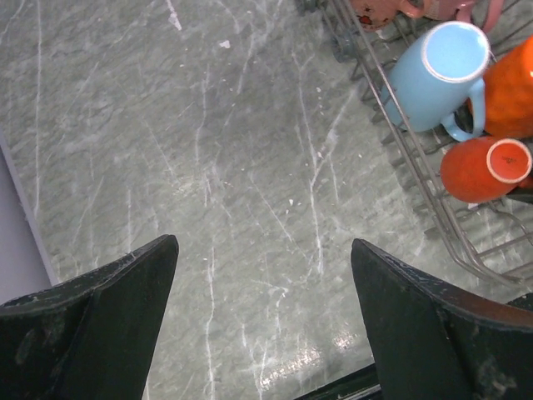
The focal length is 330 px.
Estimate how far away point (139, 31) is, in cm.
43.4
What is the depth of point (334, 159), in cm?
39.8
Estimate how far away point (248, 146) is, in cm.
40.8
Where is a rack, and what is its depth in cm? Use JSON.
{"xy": [498, 256], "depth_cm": 37.4}
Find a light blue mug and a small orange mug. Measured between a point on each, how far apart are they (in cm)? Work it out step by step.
Light blue mug: pixel (439, 71), depth ≈ 28.4 cm
Small orange mug: pixel (481, 168), depth ≈ 28.3 cm
Offset across the image ≈ 9.3 cm
Depth offset = 28.4 - 28.3 = 0.1 cm
Distance = √(offset across the image² + depth offset²) = √(9.3² + 0.1²) = 9.3 cm
